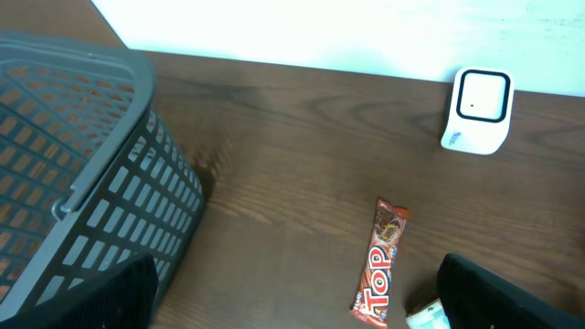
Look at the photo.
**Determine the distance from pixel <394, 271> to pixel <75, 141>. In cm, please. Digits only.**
56.3

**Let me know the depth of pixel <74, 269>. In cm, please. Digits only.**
26.8

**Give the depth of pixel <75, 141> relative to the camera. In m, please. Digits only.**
0.502

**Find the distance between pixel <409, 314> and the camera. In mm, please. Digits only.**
413

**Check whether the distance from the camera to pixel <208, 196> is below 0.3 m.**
No

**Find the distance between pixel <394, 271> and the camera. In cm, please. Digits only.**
44.1

